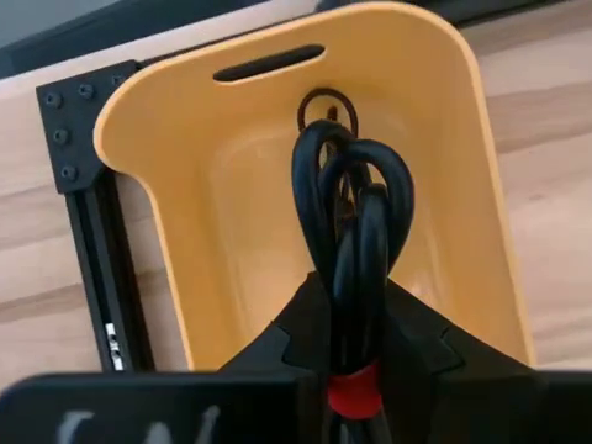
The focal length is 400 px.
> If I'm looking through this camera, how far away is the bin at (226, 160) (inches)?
Approx. 9 inches.
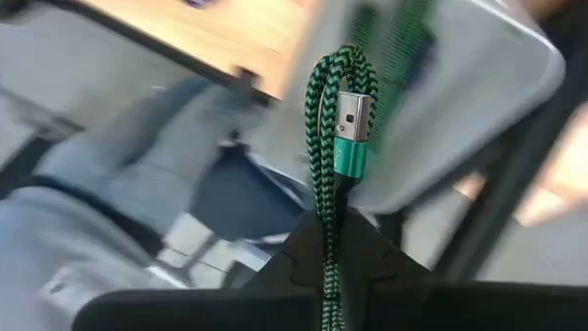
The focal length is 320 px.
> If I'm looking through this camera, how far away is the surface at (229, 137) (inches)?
Approx. 41 inches.
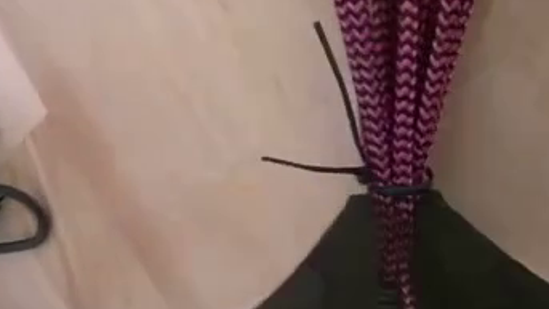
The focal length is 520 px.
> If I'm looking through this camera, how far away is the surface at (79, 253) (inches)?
Approx. 7 inches.
